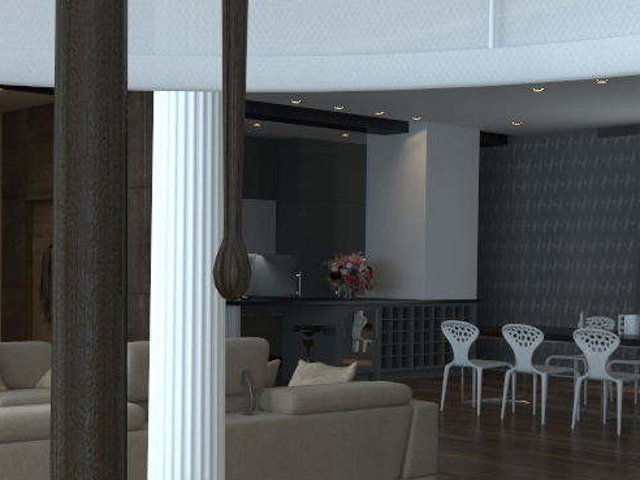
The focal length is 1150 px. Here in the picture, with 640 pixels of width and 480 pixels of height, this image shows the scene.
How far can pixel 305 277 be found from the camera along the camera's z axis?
49.9 ft

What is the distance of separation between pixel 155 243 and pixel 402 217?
11.2 m

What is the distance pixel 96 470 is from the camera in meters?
0.25

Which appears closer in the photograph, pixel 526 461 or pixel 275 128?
pixel 526 461

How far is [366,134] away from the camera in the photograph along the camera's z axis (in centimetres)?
1481

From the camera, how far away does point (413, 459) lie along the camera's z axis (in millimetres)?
5813

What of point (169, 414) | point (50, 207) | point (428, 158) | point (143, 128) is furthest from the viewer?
point (428, 158)

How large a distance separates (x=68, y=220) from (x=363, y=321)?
12635 millimetres

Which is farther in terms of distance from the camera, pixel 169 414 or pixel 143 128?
pixel 143 128

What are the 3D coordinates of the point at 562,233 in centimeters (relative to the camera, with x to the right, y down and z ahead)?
(296, -7, 1423)

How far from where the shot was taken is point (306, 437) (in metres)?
5.33

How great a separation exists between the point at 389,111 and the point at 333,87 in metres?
12.1

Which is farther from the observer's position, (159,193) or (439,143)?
(439,143)

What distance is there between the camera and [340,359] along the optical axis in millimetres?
12594

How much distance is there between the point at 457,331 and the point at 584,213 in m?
4.30

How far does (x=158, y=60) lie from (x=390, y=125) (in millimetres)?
12979

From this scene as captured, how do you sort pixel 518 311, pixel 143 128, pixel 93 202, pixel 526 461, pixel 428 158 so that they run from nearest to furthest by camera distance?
pixel 93 202
pixel 526 461
pixel 143 128
pixel 428 158
pixel 518 311

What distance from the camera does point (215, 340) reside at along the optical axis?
261 cm

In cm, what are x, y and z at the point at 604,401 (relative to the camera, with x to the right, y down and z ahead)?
(238, 136, 969)

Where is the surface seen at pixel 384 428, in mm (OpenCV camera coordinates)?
(319, 934, 5677)

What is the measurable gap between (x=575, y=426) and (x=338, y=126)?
499 centimetres

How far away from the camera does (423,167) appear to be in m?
13.5

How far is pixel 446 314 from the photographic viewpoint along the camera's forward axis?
13.9m
